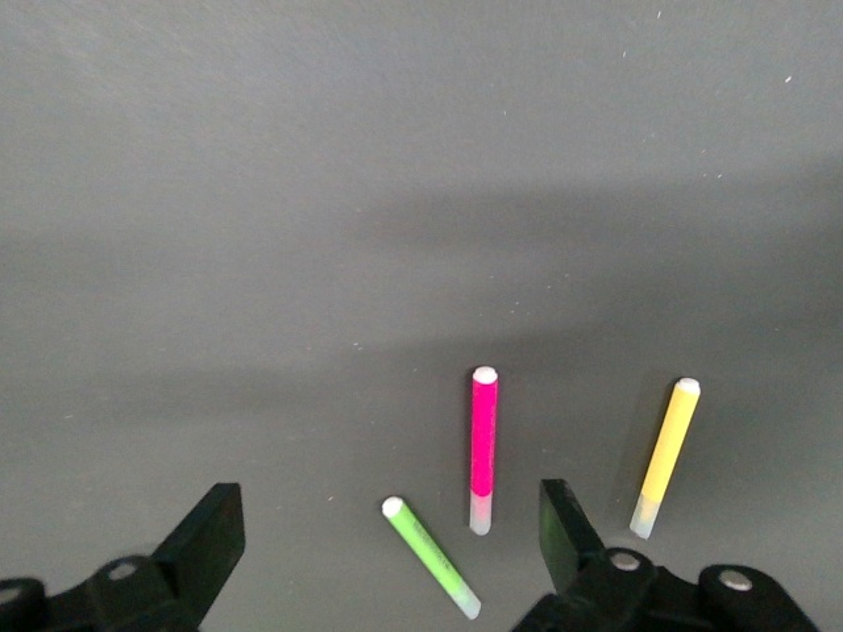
- The yellow marker at (663, 454) is where the pink marker at (482, 447) has to end up. Which way does it move, left or right?
= right
- Compared with the green marker at (430, 554), is the yellow marker at (663, 454) on the right or the left in the picture?
= right
- Moving 39 cm along the pointing direction, do the gripper's fingertips undershoot the pink marker at (482, 447)?
= no
- With respect to the picture, does the green marker at (430, 554) head down or up to reach the pink marker at (482, 447)?
= up
